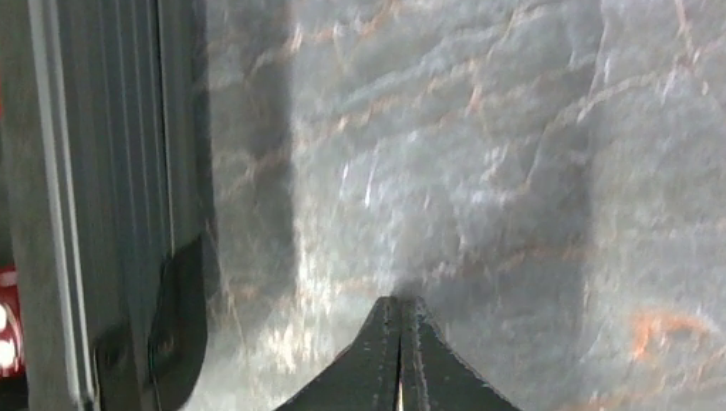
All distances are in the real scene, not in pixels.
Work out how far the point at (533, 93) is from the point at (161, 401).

roughly 10.6 cm

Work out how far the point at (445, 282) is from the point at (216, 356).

roughly 6.6 cm

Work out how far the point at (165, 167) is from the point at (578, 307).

roughly 9.9 cm

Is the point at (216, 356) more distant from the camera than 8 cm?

yes

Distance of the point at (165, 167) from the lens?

roughly 13.4 cm

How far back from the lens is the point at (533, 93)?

roughly 13.6 cm

